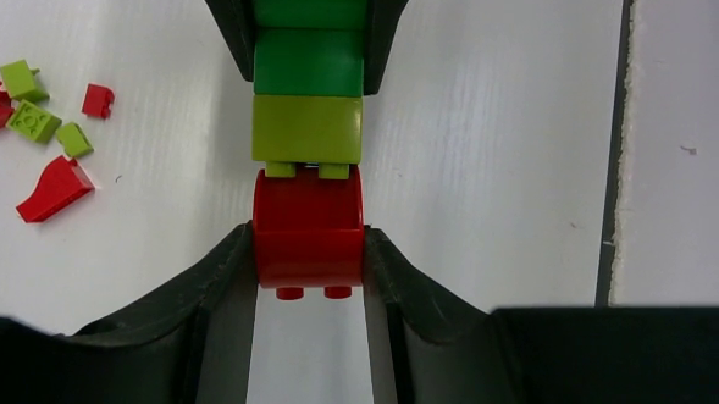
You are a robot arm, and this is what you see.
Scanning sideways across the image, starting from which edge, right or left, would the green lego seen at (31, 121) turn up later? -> Right
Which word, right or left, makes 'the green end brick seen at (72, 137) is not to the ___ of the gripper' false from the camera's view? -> Left
